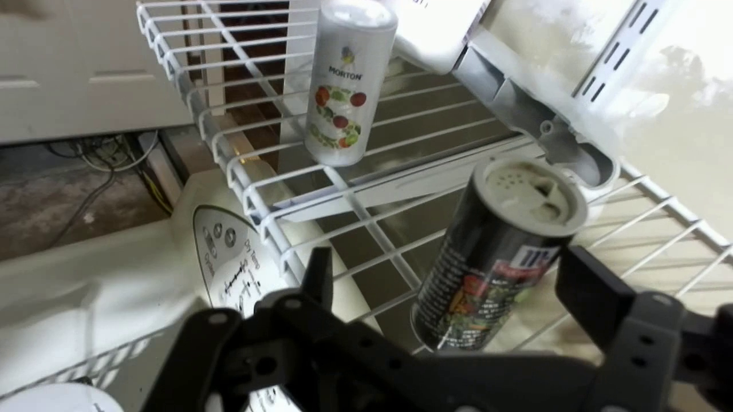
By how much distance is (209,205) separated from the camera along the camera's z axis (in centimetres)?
49.0

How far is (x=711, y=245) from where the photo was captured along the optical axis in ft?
1.140

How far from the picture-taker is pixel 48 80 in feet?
4.817

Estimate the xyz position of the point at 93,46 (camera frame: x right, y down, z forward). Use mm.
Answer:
(-951, -563, 1451)

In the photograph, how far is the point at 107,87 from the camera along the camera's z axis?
1.585 metres

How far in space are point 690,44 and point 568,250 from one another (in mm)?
289

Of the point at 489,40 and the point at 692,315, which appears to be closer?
the point at 692,315

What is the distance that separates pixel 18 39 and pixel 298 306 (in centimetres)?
173.2

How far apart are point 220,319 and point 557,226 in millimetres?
106

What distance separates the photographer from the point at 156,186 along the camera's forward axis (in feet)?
5.685

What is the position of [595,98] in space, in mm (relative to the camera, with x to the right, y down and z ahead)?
(204, -100, 379)

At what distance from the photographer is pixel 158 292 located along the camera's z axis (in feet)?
1.662

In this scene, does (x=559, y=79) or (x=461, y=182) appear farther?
(x=559, y=79)

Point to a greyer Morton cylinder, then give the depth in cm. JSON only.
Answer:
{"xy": [346, 86], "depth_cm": 22.6}

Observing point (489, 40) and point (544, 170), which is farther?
point (489, 40)

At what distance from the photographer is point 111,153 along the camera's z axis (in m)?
1.846

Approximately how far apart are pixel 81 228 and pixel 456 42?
1720mm

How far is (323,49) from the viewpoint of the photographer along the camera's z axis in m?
0.219
